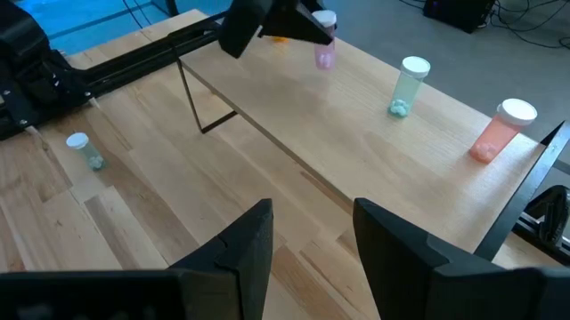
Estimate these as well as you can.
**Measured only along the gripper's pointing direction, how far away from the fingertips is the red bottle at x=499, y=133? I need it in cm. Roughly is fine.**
16 cm.

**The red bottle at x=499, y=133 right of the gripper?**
Yes.

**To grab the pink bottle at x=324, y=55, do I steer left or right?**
Right.

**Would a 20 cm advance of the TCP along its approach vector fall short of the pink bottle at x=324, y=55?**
Yes.

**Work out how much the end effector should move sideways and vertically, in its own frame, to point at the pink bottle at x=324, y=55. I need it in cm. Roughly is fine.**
Right 3 cm / up 5 cm.

